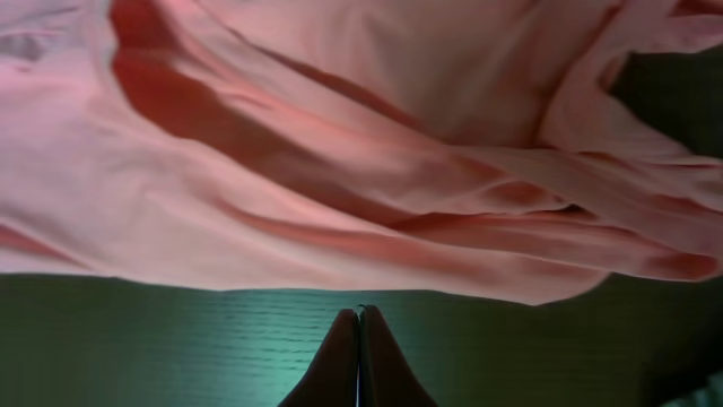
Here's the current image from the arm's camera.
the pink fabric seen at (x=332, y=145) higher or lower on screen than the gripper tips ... higher
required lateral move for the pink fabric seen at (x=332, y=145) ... left
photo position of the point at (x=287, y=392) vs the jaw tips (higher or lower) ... lower
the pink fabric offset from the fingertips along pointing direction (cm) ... 11.7
